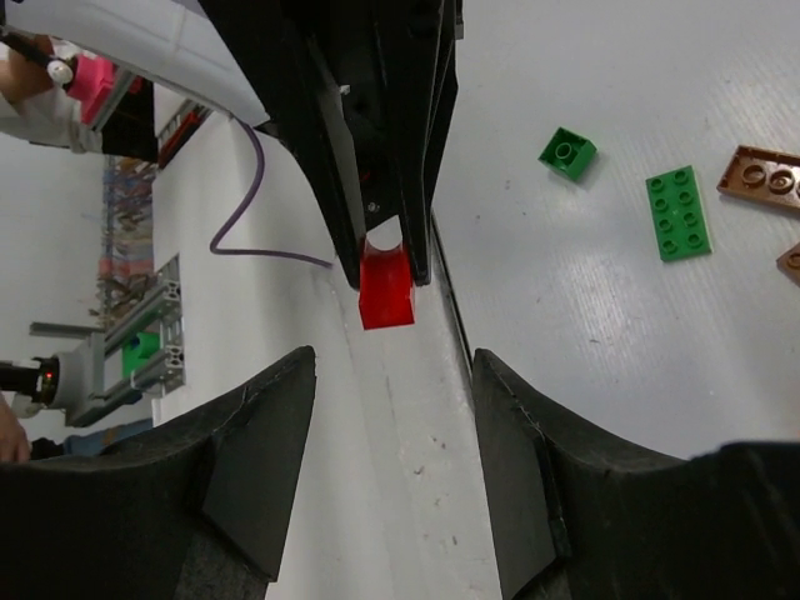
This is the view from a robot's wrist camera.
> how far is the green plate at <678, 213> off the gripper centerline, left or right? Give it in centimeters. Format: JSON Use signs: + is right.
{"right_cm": 20}
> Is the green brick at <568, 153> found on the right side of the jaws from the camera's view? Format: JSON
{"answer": true}
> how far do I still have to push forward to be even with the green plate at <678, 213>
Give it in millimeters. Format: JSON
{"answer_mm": 190}
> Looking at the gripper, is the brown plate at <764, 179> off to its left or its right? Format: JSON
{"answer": "right"}
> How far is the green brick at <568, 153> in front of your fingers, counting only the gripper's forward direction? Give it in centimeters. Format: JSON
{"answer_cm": 26}
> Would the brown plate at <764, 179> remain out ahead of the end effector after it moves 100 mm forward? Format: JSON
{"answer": true}
